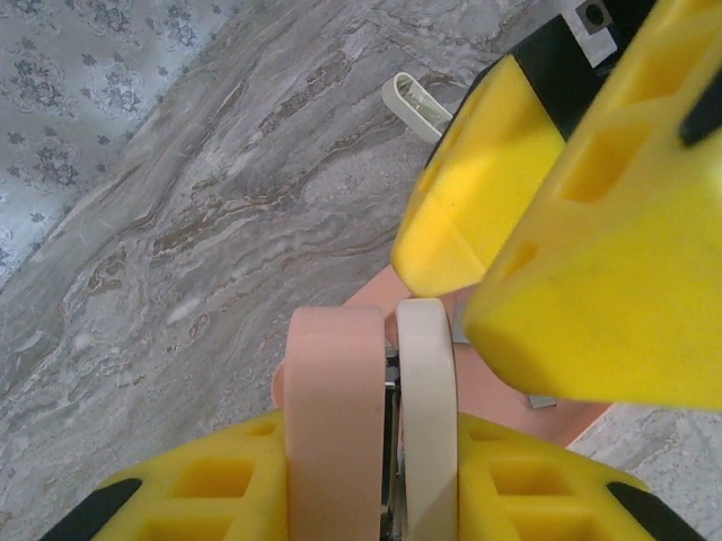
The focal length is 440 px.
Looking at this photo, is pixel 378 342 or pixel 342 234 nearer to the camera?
pixel 378 342

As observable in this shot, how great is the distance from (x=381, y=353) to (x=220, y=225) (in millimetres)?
361

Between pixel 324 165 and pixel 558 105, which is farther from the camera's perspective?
pixel 324 165

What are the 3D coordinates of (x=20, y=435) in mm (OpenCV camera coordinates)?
(-288, 137, 365)

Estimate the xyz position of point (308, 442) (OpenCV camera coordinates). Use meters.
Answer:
(-0.009, 0.026, 0.066)

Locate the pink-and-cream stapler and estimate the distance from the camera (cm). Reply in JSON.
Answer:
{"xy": [332, 383], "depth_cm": 6.6}

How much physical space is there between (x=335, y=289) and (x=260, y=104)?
257 millimetres

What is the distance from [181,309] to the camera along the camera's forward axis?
0.367 meters

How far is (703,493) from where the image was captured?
0.646 ft

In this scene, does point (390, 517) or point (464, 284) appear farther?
point (464, 284)

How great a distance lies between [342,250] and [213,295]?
0.115m

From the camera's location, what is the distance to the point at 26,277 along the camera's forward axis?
1.545 ft

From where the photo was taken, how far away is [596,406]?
0.223 m

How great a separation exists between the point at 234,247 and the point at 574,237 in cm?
35.9

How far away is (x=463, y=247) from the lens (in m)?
0.117

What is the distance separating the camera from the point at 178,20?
1.805 feet

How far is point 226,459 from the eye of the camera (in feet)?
0.229

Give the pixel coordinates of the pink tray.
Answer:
(496, 389)

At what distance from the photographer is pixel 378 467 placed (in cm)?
6.6
